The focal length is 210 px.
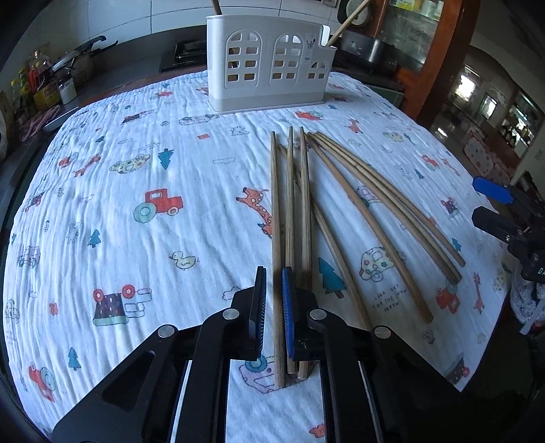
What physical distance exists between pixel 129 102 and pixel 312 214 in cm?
39.9

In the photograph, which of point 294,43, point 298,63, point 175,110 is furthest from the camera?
point 175,110

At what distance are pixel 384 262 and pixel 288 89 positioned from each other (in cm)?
26.3

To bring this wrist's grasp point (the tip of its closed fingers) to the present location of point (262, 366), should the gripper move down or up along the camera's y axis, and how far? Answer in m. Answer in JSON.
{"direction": "down", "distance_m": 0.052}

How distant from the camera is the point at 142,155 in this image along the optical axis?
7.61 inches

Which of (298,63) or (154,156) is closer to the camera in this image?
(154,156)

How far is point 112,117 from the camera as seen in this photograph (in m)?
0.25

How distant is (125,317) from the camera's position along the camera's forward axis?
4.08 inches

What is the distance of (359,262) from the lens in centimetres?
15.1

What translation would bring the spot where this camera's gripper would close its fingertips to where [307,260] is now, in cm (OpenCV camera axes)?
(2.3, -0.6, 1.5)

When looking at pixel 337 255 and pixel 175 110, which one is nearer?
pixel 337 255

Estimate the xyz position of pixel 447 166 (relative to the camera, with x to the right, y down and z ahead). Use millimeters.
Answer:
(319, -98, 281)

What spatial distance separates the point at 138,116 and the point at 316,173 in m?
0.28

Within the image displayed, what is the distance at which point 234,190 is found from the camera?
0.18 metres

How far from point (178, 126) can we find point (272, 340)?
0.849 feet

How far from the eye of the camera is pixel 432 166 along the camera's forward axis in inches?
10.25

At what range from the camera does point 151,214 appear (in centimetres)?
15.2

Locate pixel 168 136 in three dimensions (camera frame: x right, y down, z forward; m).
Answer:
(-0.130, -0.102, 0.218)

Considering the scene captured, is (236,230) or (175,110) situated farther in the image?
(175,110)

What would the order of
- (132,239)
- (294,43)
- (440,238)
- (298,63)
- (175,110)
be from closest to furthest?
(132,239)
(440,238)
(294,43)
(298,63)
(175,110)

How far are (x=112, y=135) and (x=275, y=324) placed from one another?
1.030 feet

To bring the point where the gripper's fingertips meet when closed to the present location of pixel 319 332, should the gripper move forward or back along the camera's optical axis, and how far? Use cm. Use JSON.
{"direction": "back", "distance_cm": 5.9}

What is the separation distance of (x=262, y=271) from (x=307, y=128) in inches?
8.02

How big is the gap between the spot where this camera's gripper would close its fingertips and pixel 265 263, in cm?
1.6

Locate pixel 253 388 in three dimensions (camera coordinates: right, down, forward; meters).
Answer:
(-0.013, 0.099, 0.094)

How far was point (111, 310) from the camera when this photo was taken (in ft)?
0.34

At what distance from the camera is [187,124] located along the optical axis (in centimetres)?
23.5
